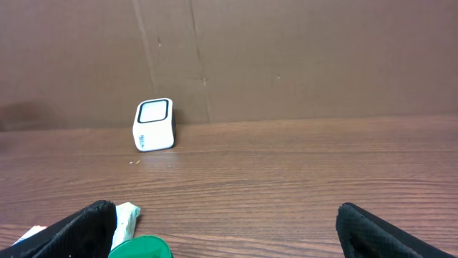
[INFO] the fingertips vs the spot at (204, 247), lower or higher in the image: higher
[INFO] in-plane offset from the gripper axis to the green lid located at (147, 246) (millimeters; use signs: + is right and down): -71, 110
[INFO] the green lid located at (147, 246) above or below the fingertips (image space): below
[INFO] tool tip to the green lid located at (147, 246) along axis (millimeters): 70
